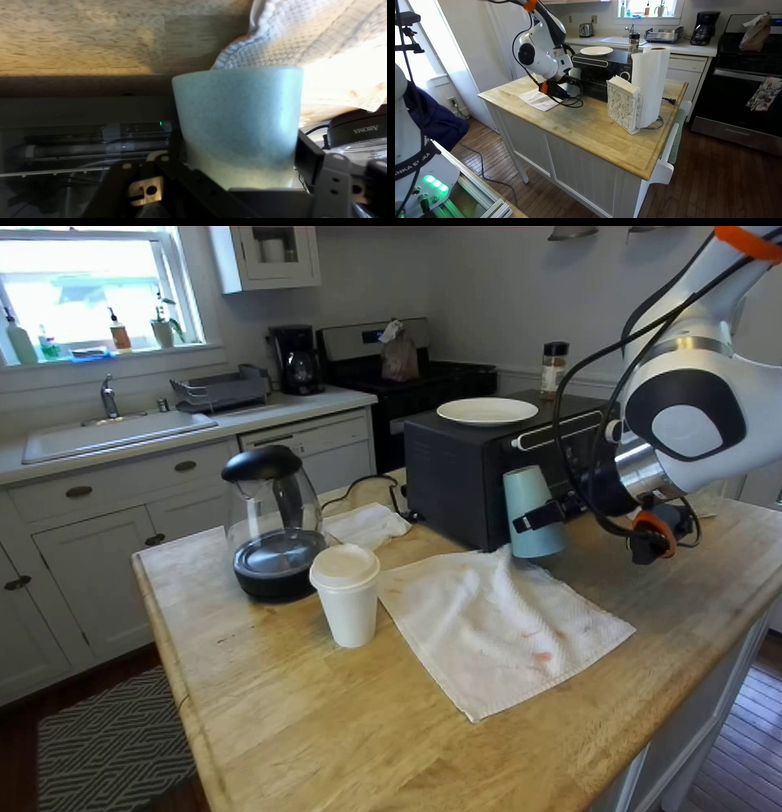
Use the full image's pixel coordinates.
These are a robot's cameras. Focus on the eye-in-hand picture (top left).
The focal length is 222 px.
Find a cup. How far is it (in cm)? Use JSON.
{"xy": [239, 111], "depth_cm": 11.1}
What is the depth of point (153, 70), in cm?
20.7
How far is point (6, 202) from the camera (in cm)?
26.5
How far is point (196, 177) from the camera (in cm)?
9.5
